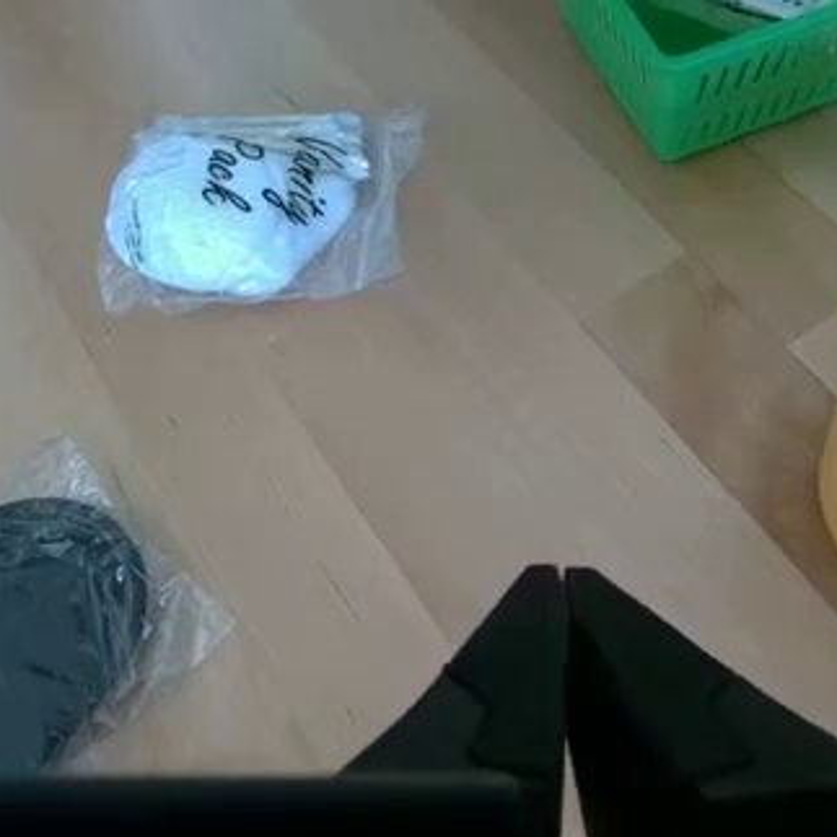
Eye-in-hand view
How much more must the gripper move forward for its fingers to be level with the green tray at 708,86, in mm?
Answer:
195 mm
In the wrist camera's image, what's the vertical gap between the green tray at 708,86 and the gripper's pointing direction, in mm?
Answer:
up 75 mm
How far do I shift left or right to line up with the green tray at 708,86, in mm?
Answer:
right 59 mm
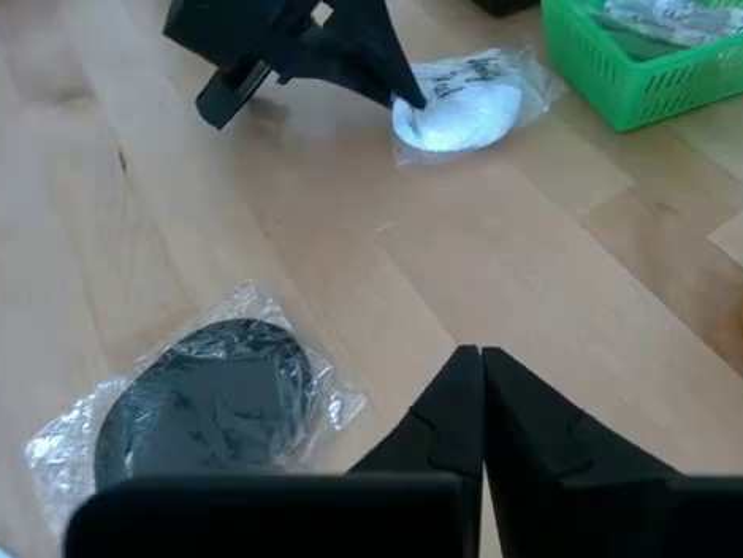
How much more must the gripper move forward for its fingers to be level with the green tray at 639,92, in mm?
Answer:
198 mm
In the wrist camera's image, what's the vertical gap between the green tray at 639,92 and the gripper's pointing direction, in mm?
Answer:
up 56 mm
How far do I shift left or right to line up with the green tray at 639,92, in mm?
Answer:
right 99 mm
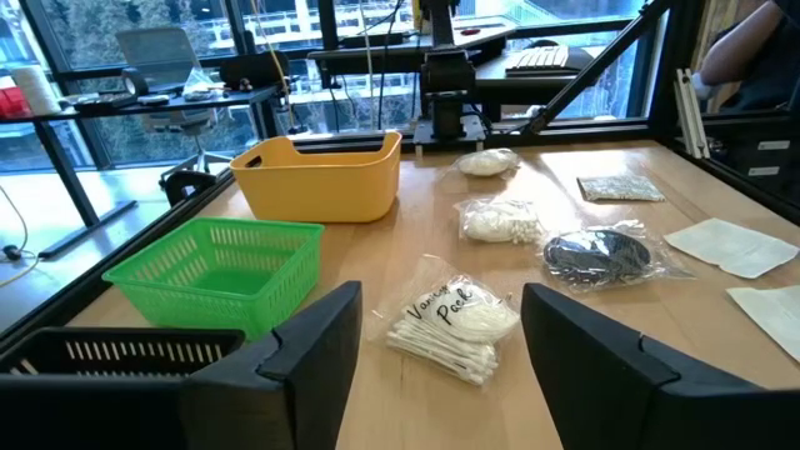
How much more must the gripper move forward for its fingers to be level with the green tray at 226,274, in mm?
Answer:
278 mm
How far do I shift left or right to line up with the green tray at 226,274, in mm?
Answer:
left 194 mm
